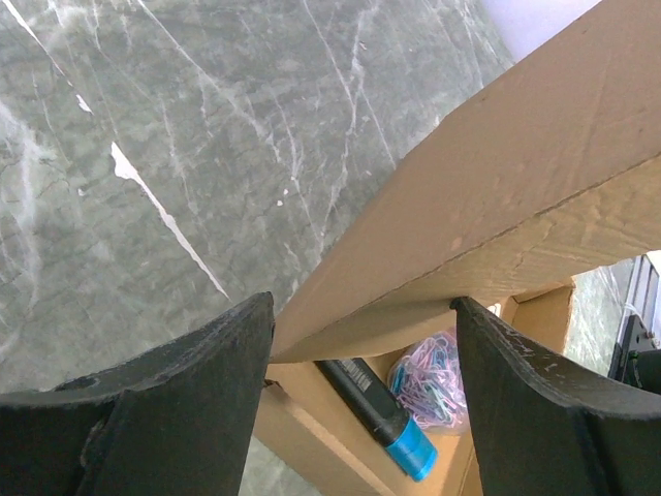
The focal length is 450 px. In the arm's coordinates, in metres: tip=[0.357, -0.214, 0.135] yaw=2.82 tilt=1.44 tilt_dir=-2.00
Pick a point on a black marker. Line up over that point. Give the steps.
Black marker: pixel (374, 408)
Where the gripper would land: (363, 303)
Offset right in the image ≈ 0.089 m
Offset up in the image ≈ -0.009 m
Image right, in the arm's axes = (cos(yaw), sin(yaw)) = (cos(2.82), sin(2.82)) = (-0.949, 0.316)
Image up, in the arm's axes = (-sin(yaw), cos(yaw)) = (-0.316, -0.949)
Move = offset right · image right + offset up · image up = 0.089 · (-0.949, 0.316) + (-0.009) · (-0.316, -0.949) = (-0.082, 0.037) m
Goal = tip + move = (0.357, -0.214) + (-0.082, 0.037) = (0.275, -0.177) m
Length of the move = √((-0.082)² + 0.037²) = 0.090 m
Lined up before the move (within 0.02 m)? 0.090 ≥ 0.02, so no
